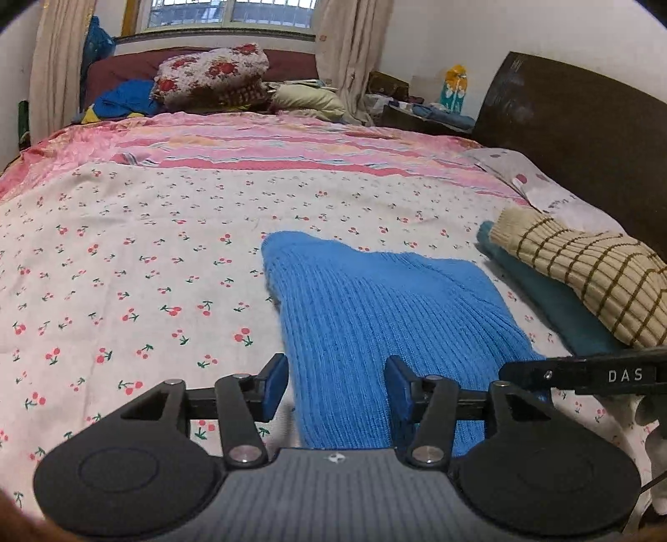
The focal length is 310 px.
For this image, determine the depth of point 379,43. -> About 67.8 inches.
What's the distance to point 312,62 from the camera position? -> About 65.5 inches.
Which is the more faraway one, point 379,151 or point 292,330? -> Point 379,151.
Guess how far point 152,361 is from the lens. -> About 7.3 inches.
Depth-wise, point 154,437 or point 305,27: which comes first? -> Point 154,437.
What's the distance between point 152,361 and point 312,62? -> About 84.5 inches.
